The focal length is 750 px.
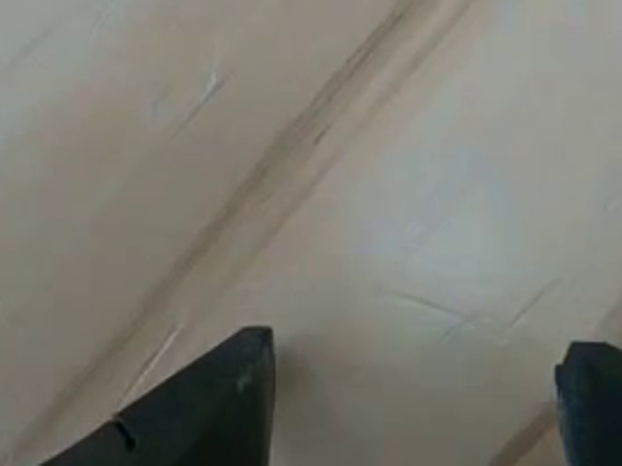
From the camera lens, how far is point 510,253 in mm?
116

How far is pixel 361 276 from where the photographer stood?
0.375 feet

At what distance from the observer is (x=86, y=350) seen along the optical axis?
0.111 m

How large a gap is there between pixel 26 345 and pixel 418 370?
2.30 inches

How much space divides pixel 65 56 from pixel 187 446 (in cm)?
7.0

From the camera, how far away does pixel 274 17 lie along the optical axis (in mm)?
117

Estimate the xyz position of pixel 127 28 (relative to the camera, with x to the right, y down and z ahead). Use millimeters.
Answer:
(-28, -31, 116)

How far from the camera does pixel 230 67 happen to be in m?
0.116

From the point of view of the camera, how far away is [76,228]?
0.370ft

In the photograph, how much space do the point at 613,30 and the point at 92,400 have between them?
0.101 m

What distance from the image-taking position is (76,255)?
0.369 ft

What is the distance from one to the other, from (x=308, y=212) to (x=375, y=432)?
35 millimetres

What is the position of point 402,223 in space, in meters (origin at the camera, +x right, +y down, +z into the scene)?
(0.014, -0.001, 0.115)

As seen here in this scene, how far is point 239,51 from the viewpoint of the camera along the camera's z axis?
116mm

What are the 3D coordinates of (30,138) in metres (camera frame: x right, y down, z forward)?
(-0.042, -0.014, 0.113)

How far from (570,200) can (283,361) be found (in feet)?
0.171

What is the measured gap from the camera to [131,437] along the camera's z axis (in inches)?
2.80

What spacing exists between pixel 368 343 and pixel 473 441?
22mm
